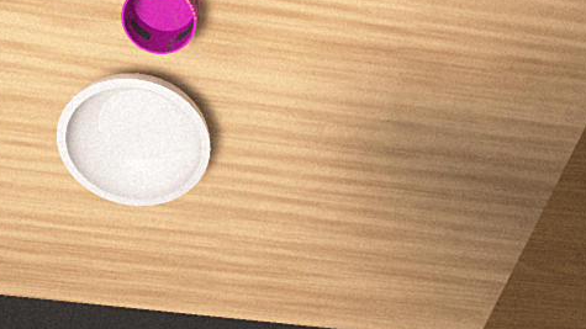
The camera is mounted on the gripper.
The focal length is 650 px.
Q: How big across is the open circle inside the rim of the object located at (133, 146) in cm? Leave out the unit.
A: 8
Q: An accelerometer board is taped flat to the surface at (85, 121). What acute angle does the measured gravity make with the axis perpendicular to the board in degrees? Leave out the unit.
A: 42
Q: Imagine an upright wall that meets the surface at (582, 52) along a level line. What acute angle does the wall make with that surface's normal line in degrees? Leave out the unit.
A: 0
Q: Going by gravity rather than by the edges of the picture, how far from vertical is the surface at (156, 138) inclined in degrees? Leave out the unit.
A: 90
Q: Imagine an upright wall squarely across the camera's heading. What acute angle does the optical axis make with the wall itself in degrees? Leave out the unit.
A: 35
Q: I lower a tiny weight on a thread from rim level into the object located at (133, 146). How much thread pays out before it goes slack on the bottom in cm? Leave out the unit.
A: 2
